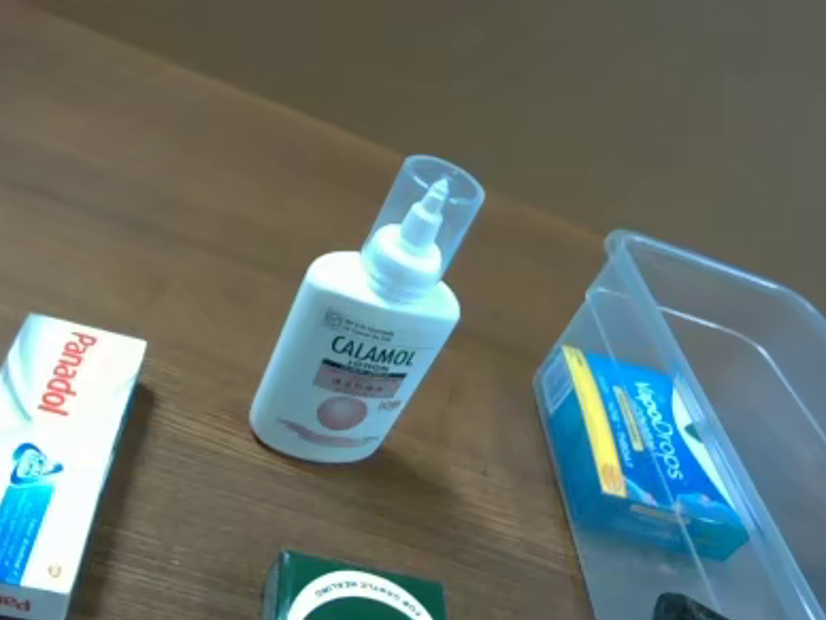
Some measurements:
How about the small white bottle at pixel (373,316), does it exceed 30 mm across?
yes
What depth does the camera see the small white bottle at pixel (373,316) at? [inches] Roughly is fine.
roughly 10 in
